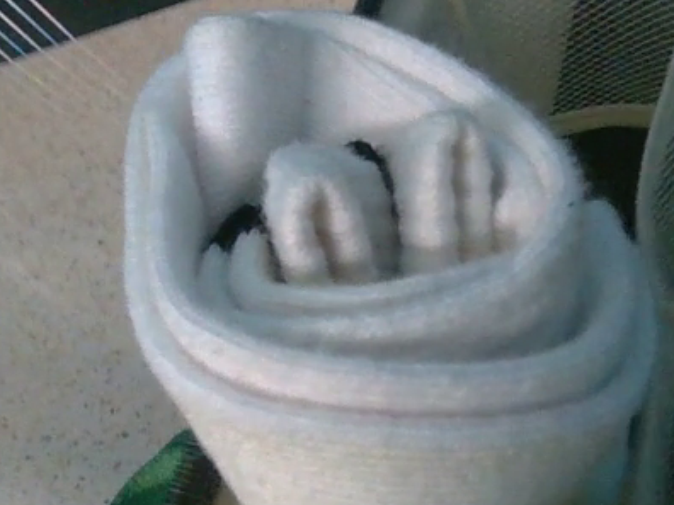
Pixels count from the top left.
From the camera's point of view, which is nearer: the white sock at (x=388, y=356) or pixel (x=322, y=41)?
The white sock at (x=388, y=356)
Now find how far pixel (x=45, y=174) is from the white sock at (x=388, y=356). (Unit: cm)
About 39.0 centimeters
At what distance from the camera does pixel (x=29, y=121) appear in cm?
About 44.7 centimeters
